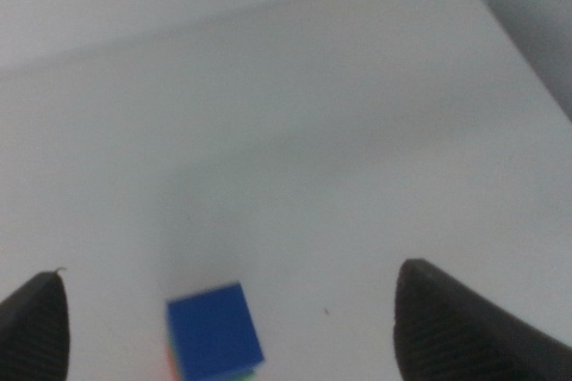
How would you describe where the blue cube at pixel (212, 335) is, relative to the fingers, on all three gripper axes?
0.4 cm left; 13.9 cm down; 16.8 cm forward

